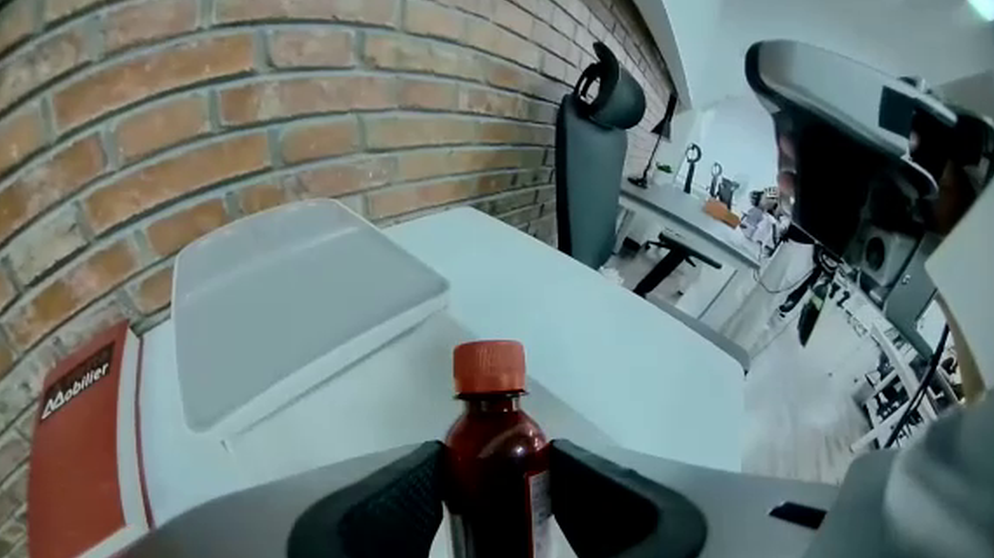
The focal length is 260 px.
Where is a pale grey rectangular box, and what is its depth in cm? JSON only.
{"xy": [297, 307], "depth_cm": 16.2}
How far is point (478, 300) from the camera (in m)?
0.317
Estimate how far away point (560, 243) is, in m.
0.554
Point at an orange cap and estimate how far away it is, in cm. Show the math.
Position in the image: (490, 368)
Endpoints: (454, 367), (524, 367)
Apparent span = 524 − 454 = 70 px
Physical span ≈ 2.9 cm
Distance from the camera = focal length × physical span / apparent span = 260 × 2.9 / 70 = 10.8 cm
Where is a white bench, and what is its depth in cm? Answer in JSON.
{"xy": [630, 346], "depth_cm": 29.9}
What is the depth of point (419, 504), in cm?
8.6
